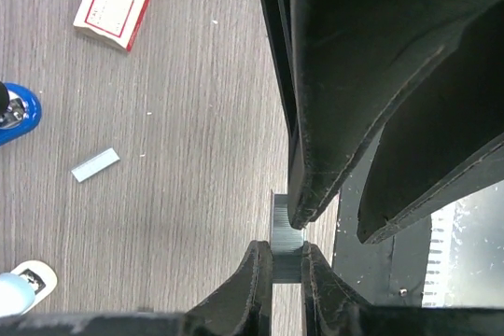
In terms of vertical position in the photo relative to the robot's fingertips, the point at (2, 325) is further down.
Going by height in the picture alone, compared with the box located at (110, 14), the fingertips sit lower.
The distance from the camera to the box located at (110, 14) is 0.274 m.
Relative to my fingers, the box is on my left.
